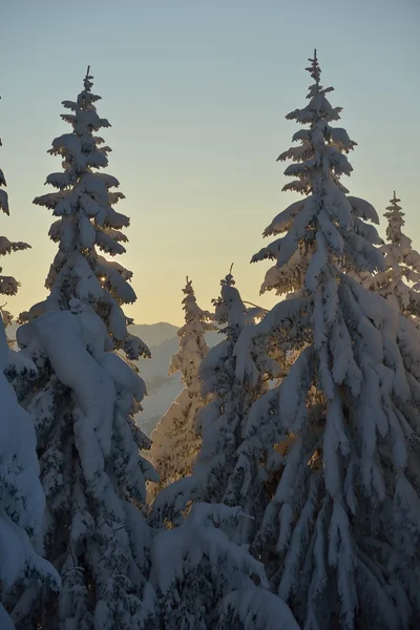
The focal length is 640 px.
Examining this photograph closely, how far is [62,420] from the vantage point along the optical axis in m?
12.6

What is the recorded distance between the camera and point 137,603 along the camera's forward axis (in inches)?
403

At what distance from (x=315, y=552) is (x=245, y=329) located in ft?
19.4

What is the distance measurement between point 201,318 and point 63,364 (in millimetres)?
17308

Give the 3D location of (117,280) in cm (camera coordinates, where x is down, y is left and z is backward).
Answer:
(-97, 264, -1827)

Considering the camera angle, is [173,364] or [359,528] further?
[173,364]

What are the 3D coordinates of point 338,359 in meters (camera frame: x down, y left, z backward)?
(1.08, -3.13, -15.61)

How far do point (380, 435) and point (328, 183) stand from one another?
21.5ft

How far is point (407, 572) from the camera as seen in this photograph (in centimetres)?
1562

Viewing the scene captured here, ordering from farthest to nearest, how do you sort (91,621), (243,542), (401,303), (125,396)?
(401,303)
(243,542)
(125,396)
(91,621)

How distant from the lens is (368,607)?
15.0 metres

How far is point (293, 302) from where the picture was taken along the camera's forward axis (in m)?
16.9

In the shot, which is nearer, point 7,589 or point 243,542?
point 7,589

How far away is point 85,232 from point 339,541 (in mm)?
10070

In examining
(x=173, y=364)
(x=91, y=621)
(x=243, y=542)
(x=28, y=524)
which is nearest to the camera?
(x=28, y=524)

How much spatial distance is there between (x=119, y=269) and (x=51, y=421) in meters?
8.23

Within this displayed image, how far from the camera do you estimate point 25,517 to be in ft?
23.4

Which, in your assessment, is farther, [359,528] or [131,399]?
[359,528]

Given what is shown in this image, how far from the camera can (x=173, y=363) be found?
2855 centimetres

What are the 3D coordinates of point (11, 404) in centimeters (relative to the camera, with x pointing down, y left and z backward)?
(102, 225, -728)

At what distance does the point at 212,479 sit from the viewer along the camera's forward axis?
17.8m

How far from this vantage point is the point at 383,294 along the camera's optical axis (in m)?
22.2

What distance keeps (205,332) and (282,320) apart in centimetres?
1296
